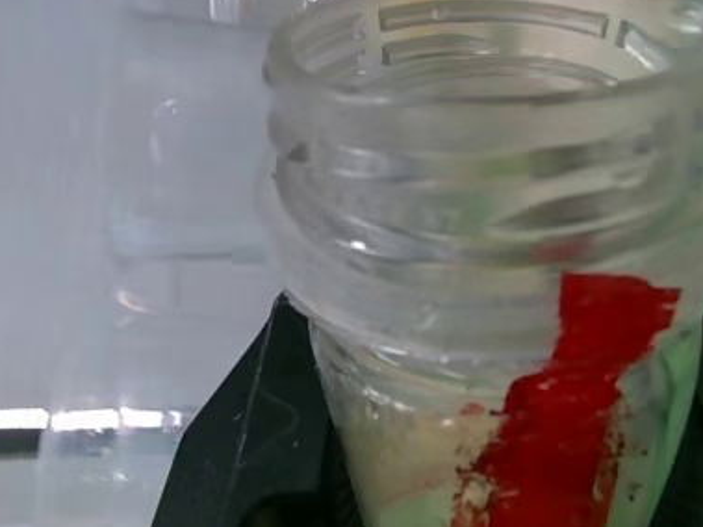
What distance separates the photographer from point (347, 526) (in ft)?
0.211

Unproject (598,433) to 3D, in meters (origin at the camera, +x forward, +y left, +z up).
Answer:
(0.057, -0.019, -0.013)

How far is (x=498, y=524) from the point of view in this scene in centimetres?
6.0

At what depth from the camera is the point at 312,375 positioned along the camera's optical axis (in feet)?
0.222

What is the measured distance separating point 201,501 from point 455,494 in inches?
0.79

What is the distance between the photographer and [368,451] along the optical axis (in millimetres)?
62

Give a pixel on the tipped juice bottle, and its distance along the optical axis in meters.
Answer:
[531,385], 0.055 meters

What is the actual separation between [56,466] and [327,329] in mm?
341

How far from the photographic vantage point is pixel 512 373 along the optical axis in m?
0.055

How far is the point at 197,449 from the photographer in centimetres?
6.3

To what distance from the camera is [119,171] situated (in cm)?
43.5

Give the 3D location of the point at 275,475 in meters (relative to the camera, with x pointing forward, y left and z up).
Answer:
(0.060, 0.006, -0.017)

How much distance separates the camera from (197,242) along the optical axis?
16.63 inches

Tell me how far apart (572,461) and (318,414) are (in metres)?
0.021
